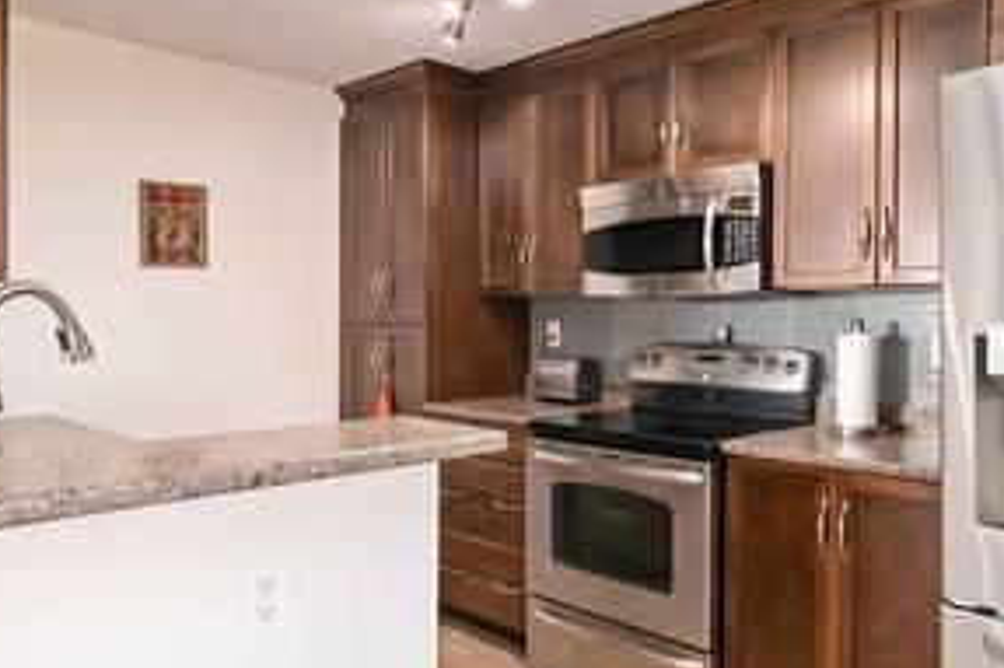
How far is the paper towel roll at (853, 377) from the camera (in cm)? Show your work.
Edge pixels: (857, 319), (856, 435)
Real size ≈ 36.0 cm
Apparent size = √((857 − 856)² + (435 − 319)²) = 116 px
Focal length ≈ 840 px
Distance = focal length × real size ÷ apparent size = 840 × 36.0 ÷ 116 = 260.7 cm
